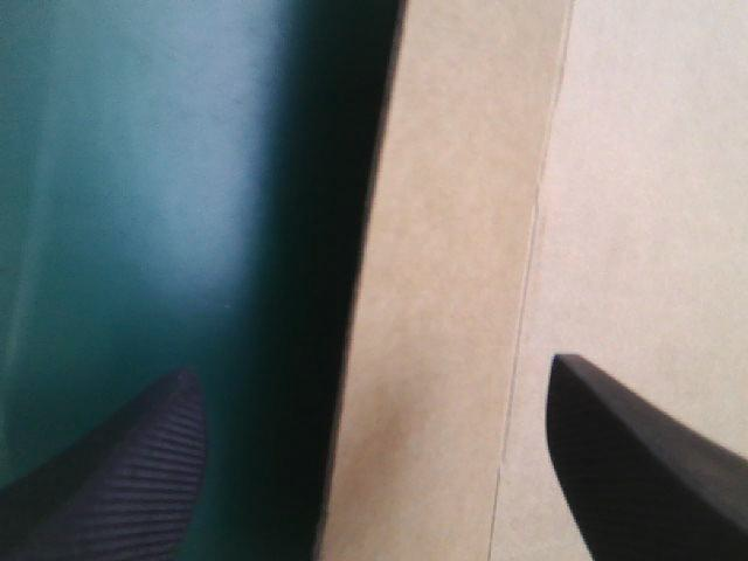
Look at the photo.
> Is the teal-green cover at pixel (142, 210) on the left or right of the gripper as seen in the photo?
left
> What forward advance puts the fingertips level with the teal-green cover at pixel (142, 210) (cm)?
about 4 cm
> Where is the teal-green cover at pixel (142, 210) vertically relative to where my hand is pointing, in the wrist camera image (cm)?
up by 3 cm
